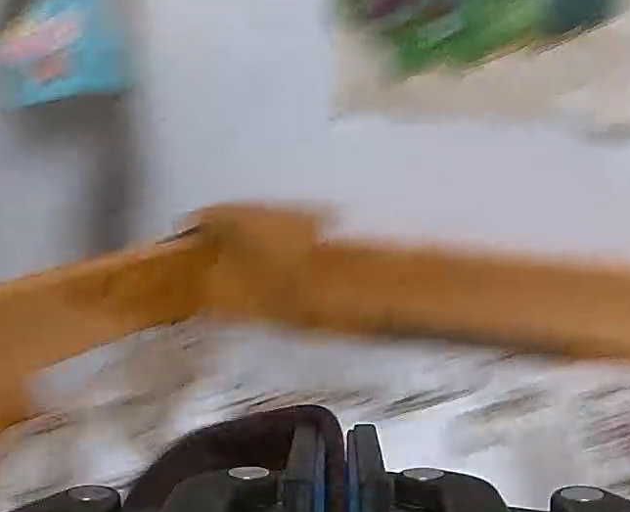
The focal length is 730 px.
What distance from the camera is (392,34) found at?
22.53 inches

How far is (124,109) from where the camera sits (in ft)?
2.346

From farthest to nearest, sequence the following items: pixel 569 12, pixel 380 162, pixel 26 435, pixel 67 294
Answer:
pixel 380 162, pixel 569 12, pixel 67 294, pixel 26 435

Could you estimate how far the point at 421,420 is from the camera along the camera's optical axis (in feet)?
1.275

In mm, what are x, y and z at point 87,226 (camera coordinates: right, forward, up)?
(-245, 765, 32)

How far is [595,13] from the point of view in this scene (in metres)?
0.496

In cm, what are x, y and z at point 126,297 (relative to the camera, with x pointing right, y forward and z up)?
(-13.2, 50.0, -2.8)

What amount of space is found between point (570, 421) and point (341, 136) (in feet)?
1.020

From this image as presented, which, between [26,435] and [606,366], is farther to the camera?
[606,366]

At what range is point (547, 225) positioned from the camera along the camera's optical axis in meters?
0.542

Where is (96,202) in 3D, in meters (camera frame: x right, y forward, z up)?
(-0.232, 0.753, 0.057)

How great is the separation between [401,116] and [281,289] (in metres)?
0.169

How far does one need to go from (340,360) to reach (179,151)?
33.2cm

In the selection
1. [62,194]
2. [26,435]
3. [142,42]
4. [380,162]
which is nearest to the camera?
[26,435]

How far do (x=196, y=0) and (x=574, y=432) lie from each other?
0.502 metres

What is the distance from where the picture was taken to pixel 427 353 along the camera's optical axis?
1.532 feet

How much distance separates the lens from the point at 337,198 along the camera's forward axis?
2.031ft

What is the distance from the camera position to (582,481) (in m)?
0.374

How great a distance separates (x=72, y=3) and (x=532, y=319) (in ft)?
1.443

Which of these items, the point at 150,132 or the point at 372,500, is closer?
the point at 372,500

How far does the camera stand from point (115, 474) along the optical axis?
348 millimetres

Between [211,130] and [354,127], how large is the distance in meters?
0.144

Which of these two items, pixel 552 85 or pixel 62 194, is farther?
pixel 62 194
